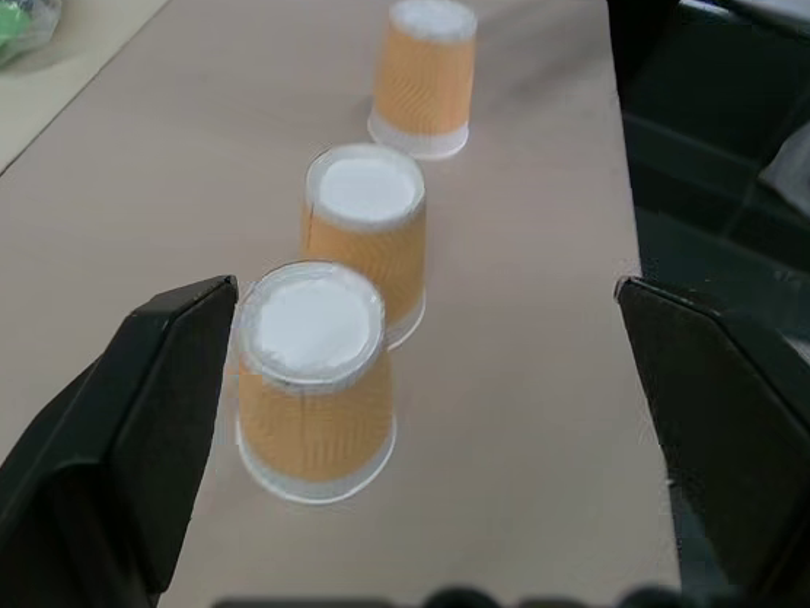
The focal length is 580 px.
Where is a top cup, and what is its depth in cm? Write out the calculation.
Location: (418, 118)
Endpoints: (377, 73), (473, 81)
Size in pixels = √((473 − 377)² + (81 − 73)²) = 96 px
Actual size ≈ 6.1 cm
Distance = focal length × actual size ÷ size in pixels = 580 × 6.1 ÷ 96 = 36.9 cm
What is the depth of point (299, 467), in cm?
21.7
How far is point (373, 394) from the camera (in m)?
0.20
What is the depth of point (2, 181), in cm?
34.5
